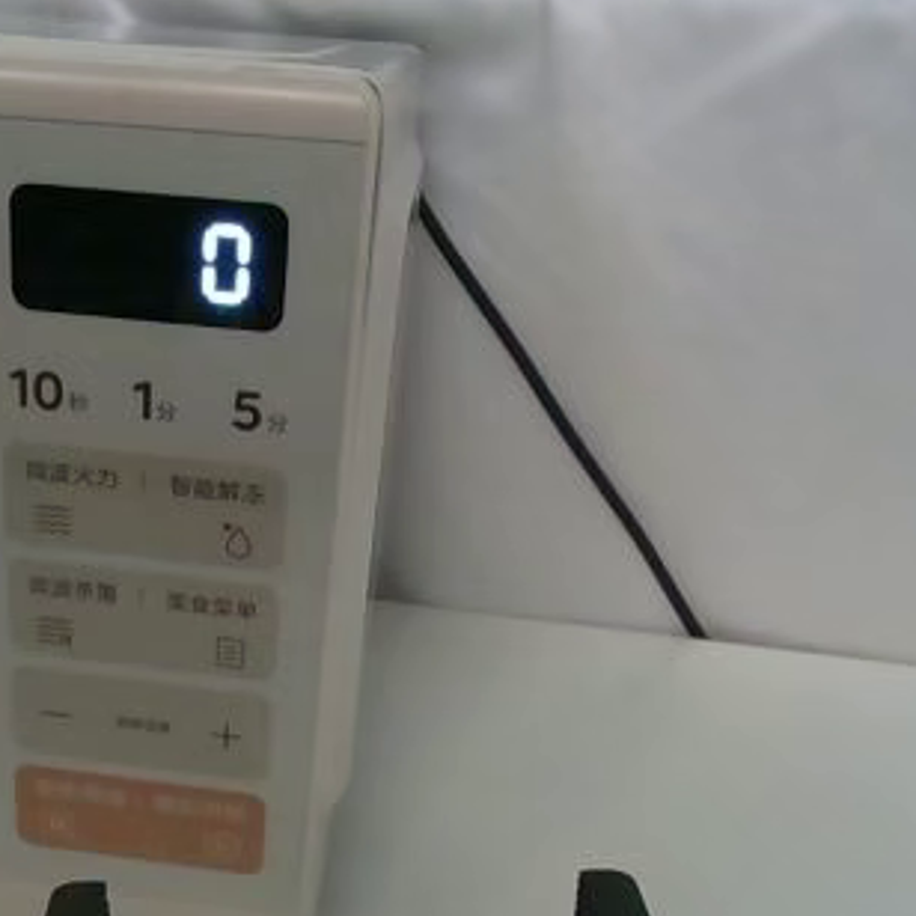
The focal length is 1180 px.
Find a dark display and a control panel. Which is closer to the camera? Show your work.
Dark display: at (150, 260), depth ≈ 22.4 cm
Control panel: at (156, 548), depth ≈ 24.9 cm
Depths: 22.4 < 24.9
Closer: dark display
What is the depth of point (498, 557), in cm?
57.8
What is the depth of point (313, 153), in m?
0.212
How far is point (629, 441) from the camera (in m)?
0.539
